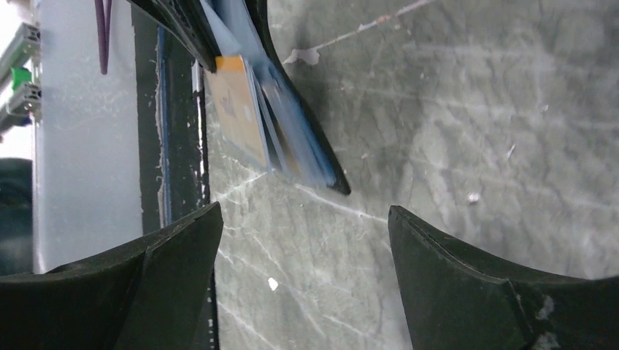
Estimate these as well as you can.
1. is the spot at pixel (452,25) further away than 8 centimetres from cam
yes
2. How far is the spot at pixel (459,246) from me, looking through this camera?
9.3 centimetres
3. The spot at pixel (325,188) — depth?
22.2 centimetres
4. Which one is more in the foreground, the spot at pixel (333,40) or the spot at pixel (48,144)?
the spot at pixel (333,40)
